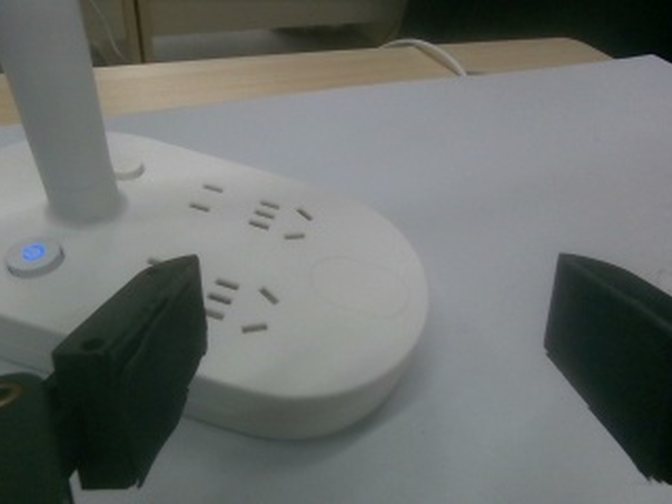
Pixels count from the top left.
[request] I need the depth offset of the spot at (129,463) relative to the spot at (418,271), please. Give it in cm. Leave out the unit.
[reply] -10.7
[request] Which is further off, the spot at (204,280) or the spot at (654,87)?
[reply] spot at (654,87)
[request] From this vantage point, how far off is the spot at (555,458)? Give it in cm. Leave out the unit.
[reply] 16.1
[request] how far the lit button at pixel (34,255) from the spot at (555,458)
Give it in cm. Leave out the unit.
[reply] 18.9
